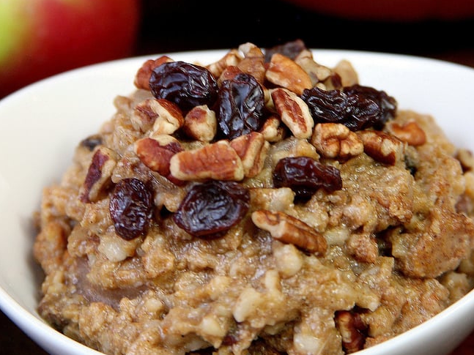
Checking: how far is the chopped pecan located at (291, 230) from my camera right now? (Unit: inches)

10.0 in

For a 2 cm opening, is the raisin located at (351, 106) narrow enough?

yes

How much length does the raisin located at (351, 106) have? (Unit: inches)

0.7 in

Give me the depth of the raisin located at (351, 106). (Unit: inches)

11.1 in

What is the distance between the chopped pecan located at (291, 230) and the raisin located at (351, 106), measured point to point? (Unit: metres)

0.037 m

